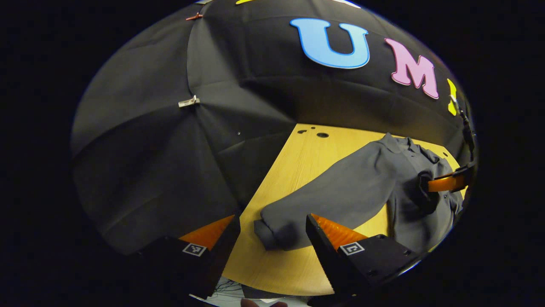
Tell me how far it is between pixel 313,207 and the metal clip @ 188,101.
555 millimeters
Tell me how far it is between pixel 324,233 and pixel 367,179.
273 millimeters
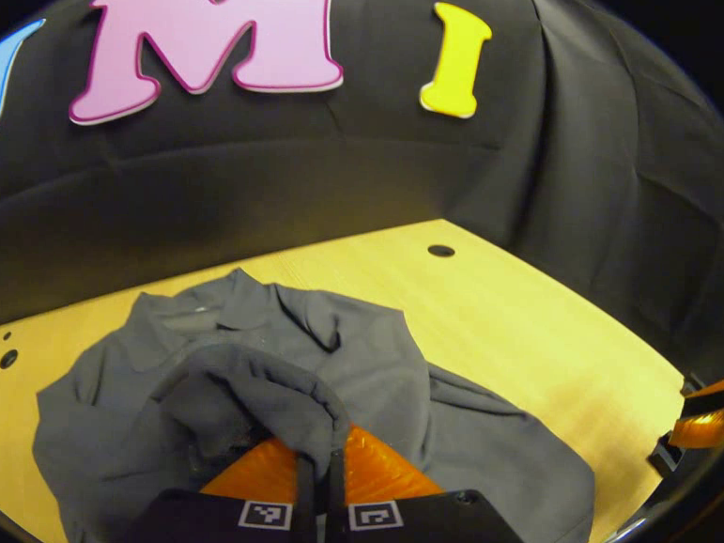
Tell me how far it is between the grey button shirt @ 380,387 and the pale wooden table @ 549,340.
277 millimeters
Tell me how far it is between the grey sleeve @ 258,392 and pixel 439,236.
564 millimeters
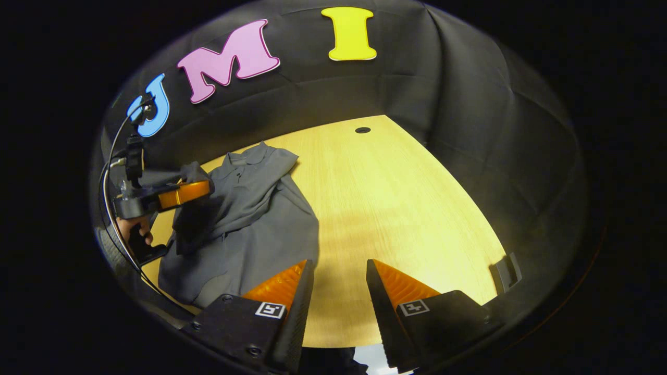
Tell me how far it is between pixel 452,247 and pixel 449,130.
534 millimeters
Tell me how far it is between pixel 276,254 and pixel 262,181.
199 millimeters
